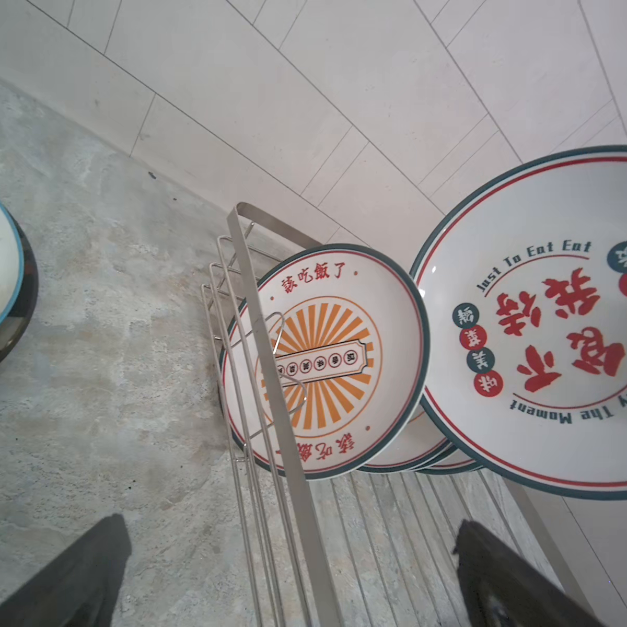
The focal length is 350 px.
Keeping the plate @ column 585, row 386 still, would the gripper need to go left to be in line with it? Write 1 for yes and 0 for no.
0
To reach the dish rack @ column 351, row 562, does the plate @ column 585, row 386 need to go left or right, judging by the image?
left
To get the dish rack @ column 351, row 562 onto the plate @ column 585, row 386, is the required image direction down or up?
up
